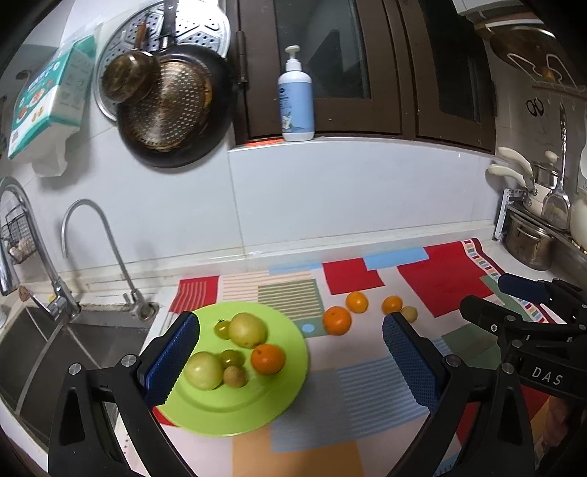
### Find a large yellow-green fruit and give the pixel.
x=247, y=329

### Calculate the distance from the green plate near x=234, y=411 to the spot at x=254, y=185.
13.7 inches

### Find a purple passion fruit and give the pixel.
This photo doesn't show any purple passion fruit.

